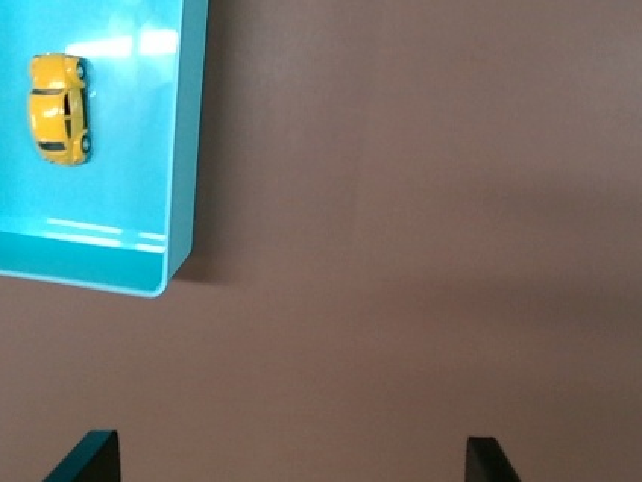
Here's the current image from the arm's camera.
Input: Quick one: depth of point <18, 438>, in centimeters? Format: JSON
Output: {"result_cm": 67.5}
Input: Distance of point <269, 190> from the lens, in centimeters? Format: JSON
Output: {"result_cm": 58.6}
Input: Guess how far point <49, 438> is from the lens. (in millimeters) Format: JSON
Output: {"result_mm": 671}
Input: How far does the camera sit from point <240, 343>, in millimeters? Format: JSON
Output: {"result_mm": 625}
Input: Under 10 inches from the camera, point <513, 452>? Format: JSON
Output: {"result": false}
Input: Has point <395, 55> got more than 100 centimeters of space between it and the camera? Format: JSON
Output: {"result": false}
